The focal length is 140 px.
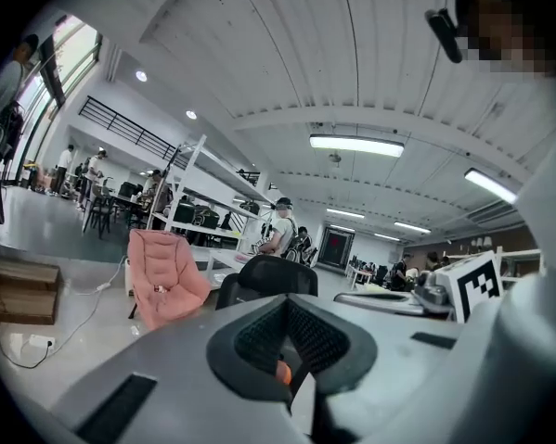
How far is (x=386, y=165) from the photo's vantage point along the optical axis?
2.017 meters

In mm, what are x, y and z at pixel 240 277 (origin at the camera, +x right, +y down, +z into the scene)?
(-158, 236, 560)

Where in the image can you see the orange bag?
[282, 373]

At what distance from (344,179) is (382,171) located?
93.4 cm

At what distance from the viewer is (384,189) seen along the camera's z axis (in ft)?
8.844

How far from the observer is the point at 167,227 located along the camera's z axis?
1.187 metres

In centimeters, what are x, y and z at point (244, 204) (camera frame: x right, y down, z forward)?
(-64.4, -34.2, 265.9)

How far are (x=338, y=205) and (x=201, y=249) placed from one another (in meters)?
4.192

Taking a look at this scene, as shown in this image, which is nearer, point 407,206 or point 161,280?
point 161,280

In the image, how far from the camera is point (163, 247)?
113.6 cm

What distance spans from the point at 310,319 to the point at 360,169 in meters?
3.078

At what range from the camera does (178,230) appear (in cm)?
412.8

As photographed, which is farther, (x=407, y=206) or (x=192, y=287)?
(x=407, y=206)

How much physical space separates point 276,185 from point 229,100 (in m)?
2.519

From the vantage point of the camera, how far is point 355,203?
405.8cm

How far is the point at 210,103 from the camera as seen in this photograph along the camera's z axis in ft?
5.473

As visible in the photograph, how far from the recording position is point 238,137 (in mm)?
2343
